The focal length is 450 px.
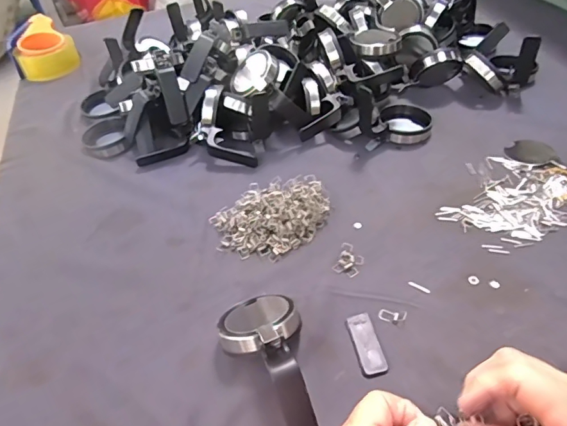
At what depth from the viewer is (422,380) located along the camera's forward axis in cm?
36.9

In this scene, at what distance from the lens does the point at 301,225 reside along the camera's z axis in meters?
0.48

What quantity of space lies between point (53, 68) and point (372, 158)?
0.60 meters

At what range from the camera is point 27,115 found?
70.7cm

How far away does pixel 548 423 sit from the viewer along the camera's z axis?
0.23 meters

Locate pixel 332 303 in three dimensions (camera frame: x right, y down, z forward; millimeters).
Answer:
(46, 84, 422)

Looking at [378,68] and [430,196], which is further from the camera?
[378,68]

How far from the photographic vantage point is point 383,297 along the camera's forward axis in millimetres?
426

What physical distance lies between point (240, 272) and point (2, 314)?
231 millimetres

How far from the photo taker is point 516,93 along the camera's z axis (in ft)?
2.09

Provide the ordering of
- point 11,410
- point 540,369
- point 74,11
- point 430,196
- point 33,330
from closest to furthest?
1. point 540,369
2. point 11,410
3. point 33,330
4. point 430,196
5. point 74,11

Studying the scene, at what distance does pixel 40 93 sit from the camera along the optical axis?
76.0 cm

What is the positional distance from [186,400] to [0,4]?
1.99m

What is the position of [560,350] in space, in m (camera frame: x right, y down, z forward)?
(0.228, 0.113, 0.373)

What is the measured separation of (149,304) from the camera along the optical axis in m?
0.44

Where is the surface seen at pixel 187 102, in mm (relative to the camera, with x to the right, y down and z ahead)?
(-124, -142, 586)

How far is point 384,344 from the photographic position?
392 mm

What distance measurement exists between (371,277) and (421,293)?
4.9cm

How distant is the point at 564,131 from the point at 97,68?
2.400ft

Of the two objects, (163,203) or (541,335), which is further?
(163,203)

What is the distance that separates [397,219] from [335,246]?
80mm

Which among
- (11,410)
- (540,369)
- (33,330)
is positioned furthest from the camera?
(33,330)

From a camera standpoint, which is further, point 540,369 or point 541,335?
point 541,335
